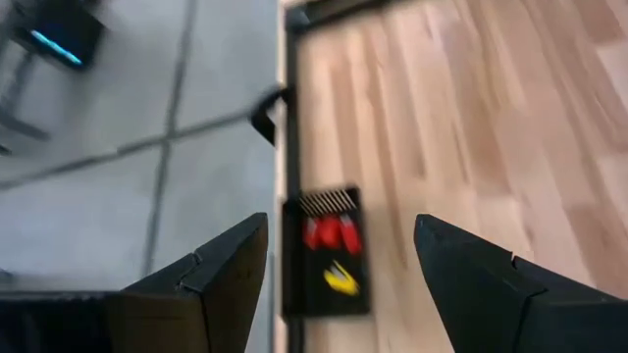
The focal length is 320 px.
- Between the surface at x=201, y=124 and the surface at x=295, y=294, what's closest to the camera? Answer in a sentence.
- It looks like the surface at x=295, y=294 is nearer.
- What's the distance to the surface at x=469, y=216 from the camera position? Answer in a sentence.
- The depth is 38.3 centimetres.
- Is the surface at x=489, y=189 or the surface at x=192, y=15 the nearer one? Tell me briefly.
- The surface at x=489, y=189.
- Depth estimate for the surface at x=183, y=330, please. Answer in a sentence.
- I'd estimate 4.9 centimetres.
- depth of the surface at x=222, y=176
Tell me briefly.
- 175.5 centimetres from the camera.
